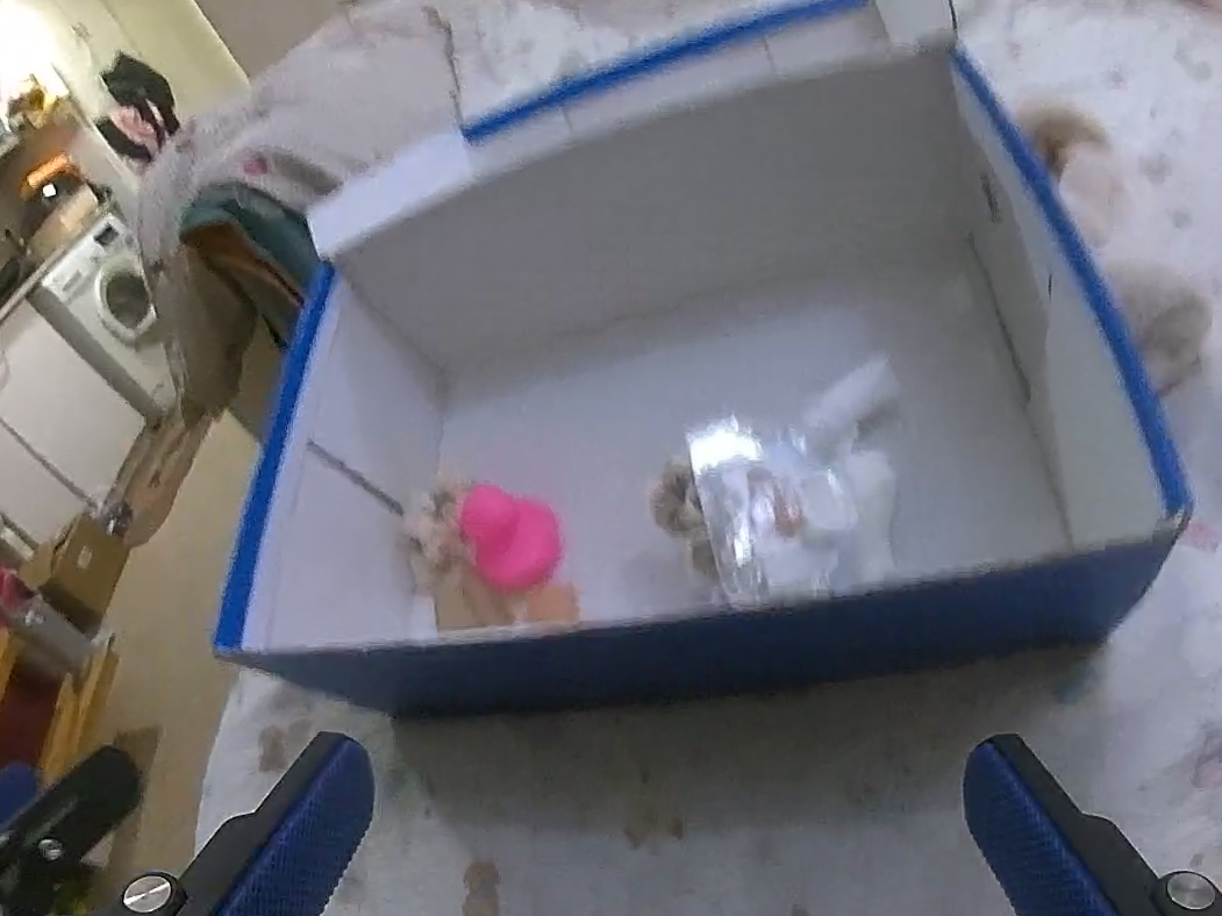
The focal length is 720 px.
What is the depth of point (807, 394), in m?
0.33
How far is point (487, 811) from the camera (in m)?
0.29
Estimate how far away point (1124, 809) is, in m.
0.20
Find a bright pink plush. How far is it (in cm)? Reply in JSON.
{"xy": [514, 537], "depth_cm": 33.2}
